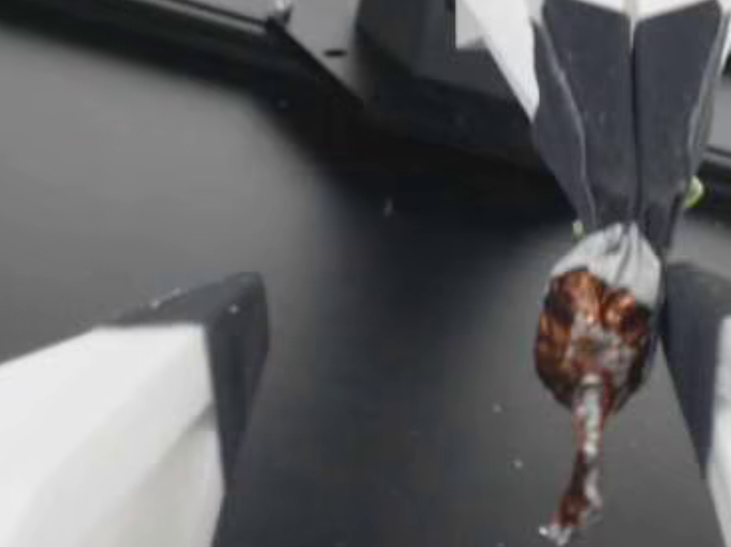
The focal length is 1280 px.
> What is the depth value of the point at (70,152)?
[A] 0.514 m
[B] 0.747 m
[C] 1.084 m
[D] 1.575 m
A
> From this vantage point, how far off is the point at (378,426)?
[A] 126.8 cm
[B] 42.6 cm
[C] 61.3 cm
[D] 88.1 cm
B
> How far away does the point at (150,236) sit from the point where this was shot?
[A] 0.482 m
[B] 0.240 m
A
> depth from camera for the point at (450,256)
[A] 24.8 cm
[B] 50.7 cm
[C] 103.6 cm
B
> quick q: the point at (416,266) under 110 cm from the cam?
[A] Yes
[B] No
A
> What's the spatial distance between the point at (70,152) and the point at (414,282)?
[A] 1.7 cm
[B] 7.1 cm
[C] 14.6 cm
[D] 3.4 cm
C
